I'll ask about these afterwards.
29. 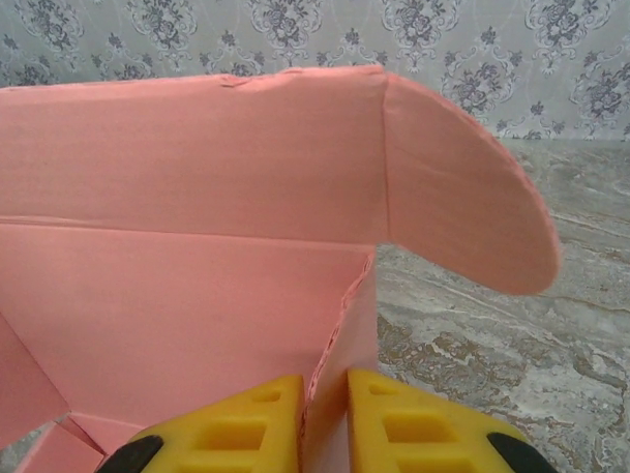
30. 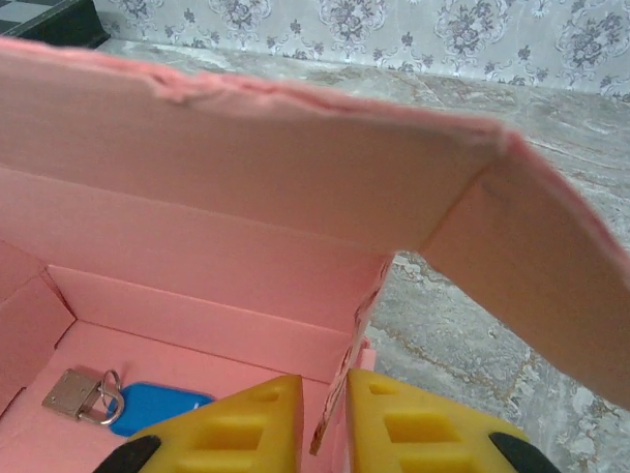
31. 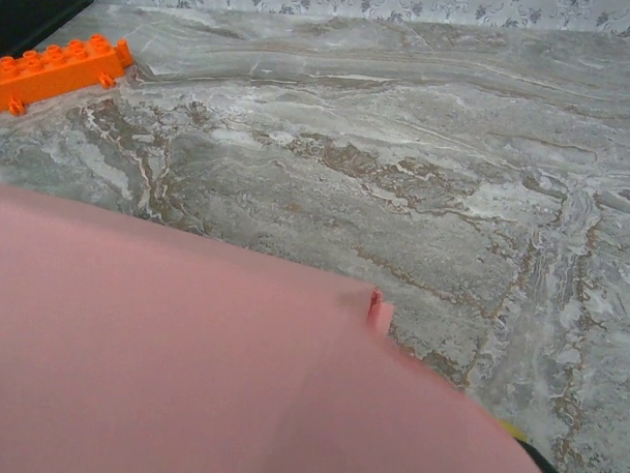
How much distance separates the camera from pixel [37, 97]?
~30.3 centimetres

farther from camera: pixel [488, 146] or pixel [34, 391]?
pixel [488, 146]

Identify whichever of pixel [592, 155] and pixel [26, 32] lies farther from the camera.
pixel [26, 32]

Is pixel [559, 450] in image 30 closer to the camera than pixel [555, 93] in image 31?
yep

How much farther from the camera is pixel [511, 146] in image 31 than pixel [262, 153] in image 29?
18.9 centimetres

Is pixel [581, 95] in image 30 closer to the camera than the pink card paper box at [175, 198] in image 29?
nope

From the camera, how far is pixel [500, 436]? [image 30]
~6.2 centimetres

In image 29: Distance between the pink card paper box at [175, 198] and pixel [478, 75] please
~35.2 centimetres

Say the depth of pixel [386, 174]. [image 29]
~7.0 centimetres

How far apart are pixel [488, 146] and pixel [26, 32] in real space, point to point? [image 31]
~39.0 centimetres

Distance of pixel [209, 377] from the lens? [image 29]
~13.0 centimetres

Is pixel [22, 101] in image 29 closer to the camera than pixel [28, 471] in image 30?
yep

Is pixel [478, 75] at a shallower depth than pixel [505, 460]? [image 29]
nope

